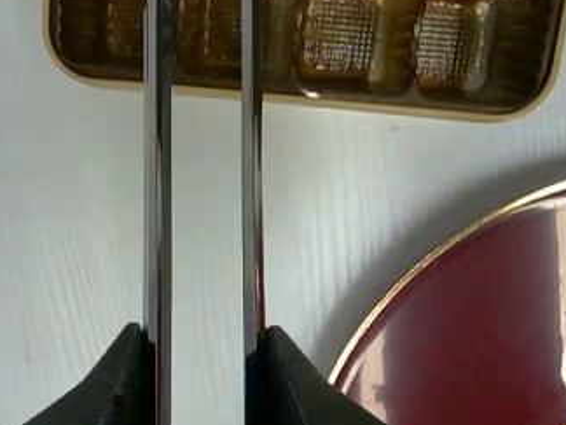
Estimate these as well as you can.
1. What's the z-distance of the point at x=180, y=212 from the camera? Roughly is fine.
About 312 mm
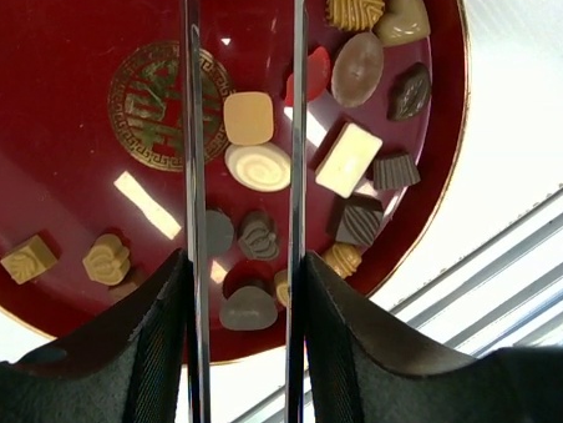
2. What's the z-distance of the point at x=1, y=235 from the camera? Roughly is fine.
About 280 mm
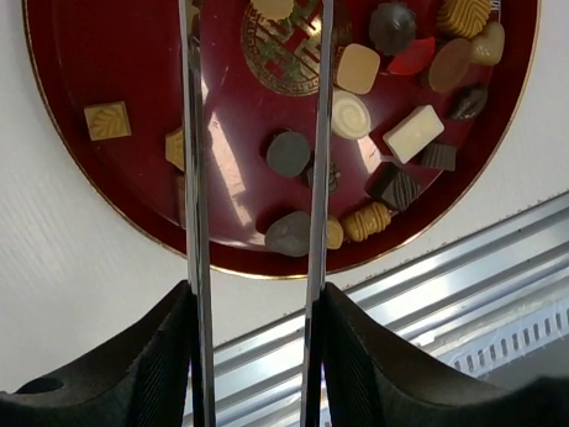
3. What's the z-distance of the point at x=230, y=264 from the camera? Roughly is fine.
About 310 mm
